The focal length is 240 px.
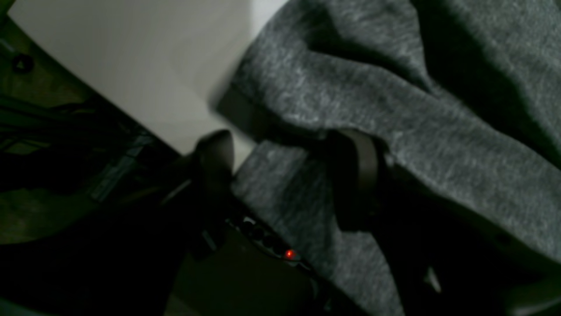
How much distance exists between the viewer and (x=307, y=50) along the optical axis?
0.108m

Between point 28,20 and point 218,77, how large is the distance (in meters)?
0.101

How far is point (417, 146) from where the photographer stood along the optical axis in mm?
110

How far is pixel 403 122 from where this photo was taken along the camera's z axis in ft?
0.360

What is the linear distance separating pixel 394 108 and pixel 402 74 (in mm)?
17

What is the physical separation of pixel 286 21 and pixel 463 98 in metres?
0.098

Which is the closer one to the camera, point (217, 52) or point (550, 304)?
point (550, 304)

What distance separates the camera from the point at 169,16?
0.394 feet

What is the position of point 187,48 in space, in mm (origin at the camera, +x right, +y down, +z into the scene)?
(-49, -56, 119)

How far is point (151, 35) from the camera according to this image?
0.119 metres

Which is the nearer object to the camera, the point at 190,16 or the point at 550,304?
the point at 550,304

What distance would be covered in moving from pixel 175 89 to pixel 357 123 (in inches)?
3.54

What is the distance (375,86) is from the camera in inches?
4.18

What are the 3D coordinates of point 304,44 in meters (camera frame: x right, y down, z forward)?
(0.009, -0.053, 0.107)

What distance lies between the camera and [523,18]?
13.5 centimetres

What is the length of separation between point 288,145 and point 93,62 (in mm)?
106

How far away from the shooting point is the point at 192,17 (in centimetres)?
12.1

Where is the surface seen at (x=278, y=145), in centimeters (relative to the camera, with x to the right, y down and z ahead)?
(-0.3, -0.7, 10.7)

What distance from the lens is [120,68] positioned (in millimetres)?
117

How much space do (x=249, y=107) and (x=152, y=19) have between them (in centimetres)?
6.7

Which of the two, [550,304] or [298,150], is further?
[298,150]
